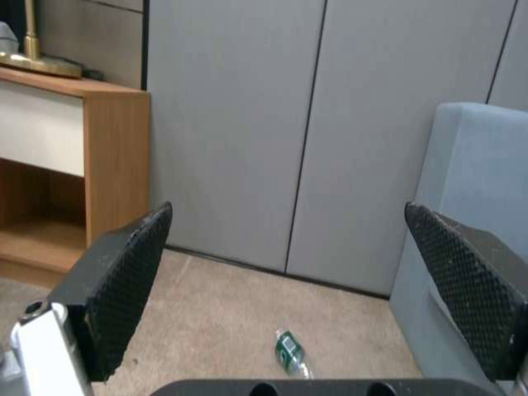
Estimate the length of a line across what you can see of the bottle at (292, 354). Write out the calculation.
Physical span ≈ 7.1 cm
Edge pixels: (278, 360), (304, 350)
Apparent span = √((304 - 278)² + (360 - 350)²) = 28 px
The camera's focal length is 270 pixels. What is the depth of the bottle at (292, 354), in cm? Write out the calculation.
Depth = focal length × physical span / apparent span = 270 × 7.1 / 28 = 68.5 cm
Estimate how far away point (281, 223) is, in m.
1.008
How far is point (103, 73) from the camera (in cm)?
93.7
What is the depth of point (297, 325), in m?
0.846
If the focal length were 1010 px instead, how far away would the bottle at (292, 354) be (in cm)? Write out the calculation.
Depth = focal length × physical span / apparent span = 1010 × 7.1 / 28 = 256.1 cm
